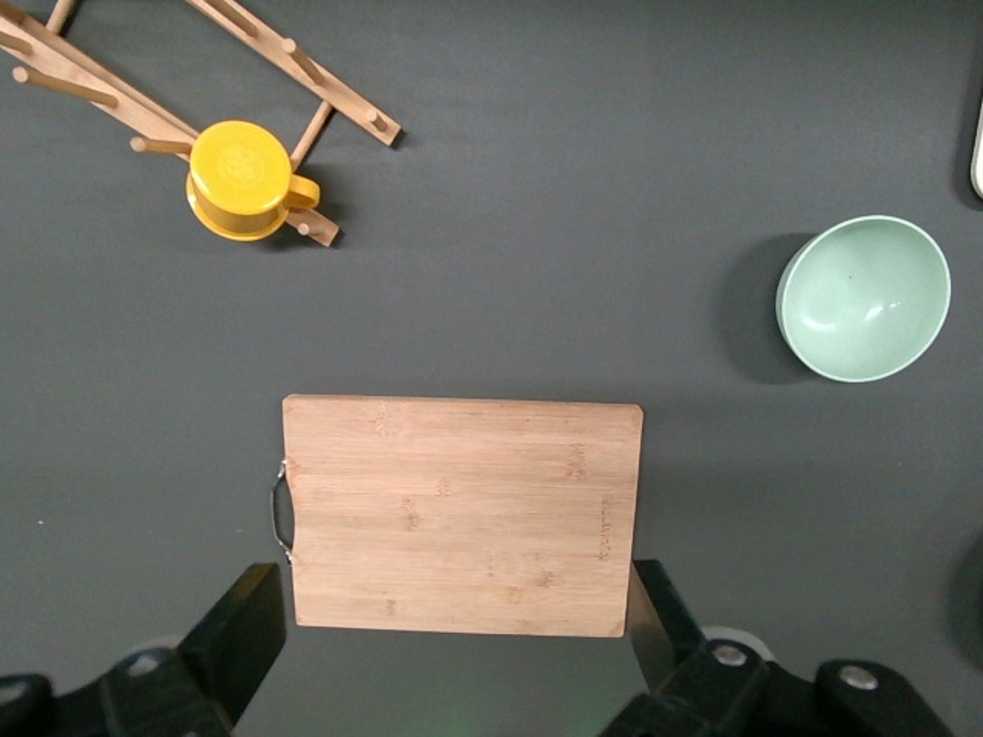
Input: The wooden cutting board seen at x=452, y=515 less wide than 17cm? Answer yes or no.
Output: no
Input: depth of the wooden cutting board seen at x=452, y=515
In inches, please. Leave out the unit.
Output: 22.3
